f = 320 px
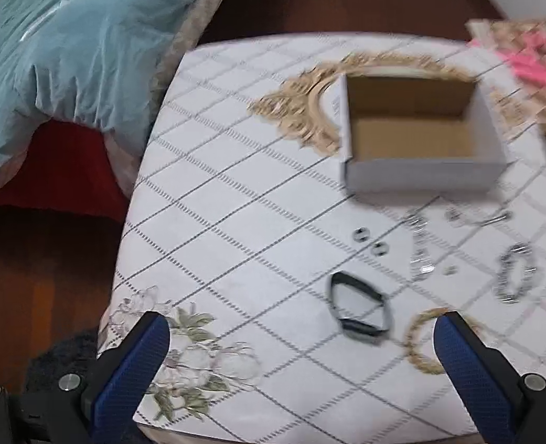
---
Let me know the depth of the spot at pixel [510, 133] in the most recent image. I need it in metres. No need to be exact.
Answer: roughly 0.35 m
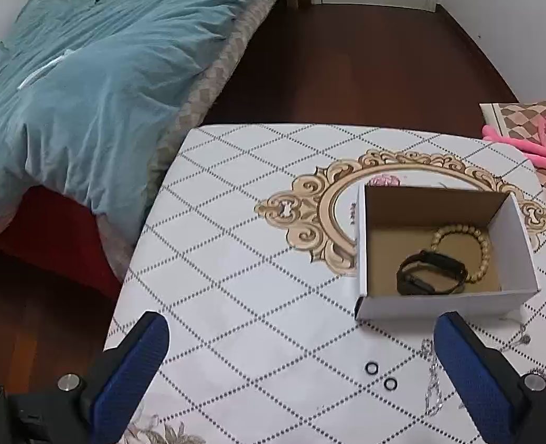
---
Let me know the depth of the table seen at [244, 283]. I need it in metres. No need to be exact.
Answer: roughly 0.35 m
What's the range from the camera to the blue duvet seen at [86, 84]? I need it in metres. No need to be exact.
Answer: roughly 0.38 m
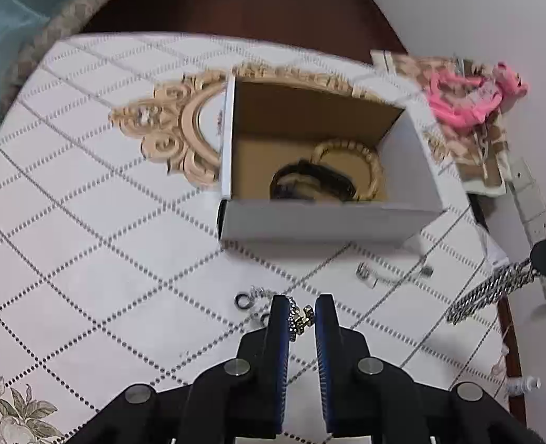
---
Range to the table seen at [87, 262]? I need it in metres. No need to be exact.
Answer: roughly 0.23 m
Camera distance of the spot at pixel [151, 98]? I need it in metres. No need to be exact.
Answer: roughly 0.32 m
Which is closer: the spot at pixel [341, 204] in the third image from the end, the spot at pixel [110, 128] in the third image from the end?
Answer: the spot at pixel [341, 204] in the third image from the end
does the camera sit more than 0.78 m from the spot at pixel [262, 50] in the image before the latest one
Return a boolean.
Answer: true
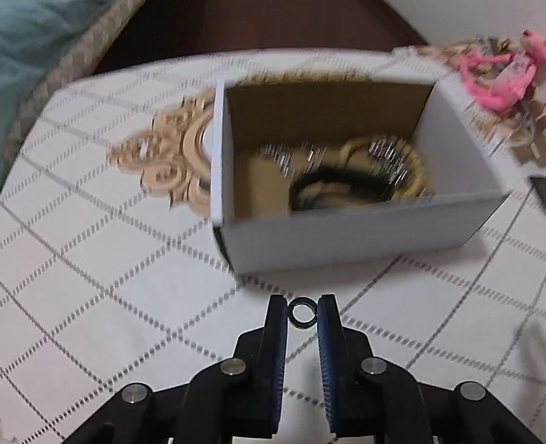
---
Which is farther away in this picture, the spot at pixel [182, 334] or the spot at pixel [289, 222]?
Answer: the spot at pixel [182, 334]
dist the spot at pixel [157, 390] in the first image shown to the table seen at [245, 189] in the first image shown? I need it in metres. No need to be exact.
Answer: roughly 0.26 m
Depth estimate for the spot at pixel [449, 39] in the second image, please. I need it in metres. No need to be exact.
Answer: roughly 1.57 m
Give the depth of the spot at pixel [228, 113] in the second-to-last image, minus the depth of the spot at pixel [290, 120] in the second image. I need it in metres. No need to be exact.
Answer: -0.97 m
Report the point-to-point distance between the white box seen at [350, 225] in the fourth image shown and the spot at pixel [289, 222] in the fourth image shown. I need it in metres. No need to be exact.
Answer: roughly 0.04 m
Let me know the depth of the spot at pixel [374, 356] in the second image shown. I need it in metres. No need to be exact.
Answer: roughly 0.29 m
